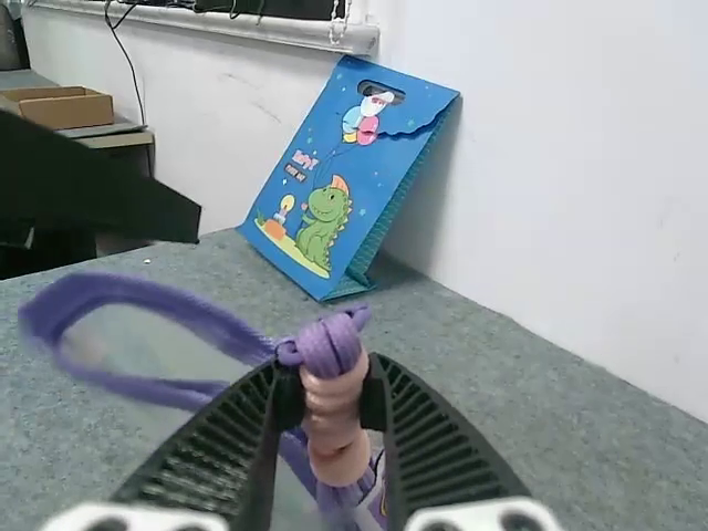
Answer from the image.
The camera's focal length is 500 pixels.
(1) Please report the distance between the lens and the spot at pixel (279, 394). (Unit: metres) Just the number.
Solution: 0.114
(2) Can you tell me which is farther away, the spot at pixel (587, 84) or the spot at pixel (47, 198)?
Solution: spot at pixel (587, 84)
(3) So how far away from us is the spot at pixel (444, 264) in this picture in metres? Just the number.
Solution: 0.601
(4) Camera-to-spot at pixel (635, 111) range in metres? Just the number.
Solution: 0.411
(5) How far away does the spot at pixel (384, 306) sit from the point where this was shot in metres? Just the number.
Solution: 0.550
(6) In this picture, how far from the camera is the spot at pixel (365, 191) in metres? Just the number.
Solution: 0.550
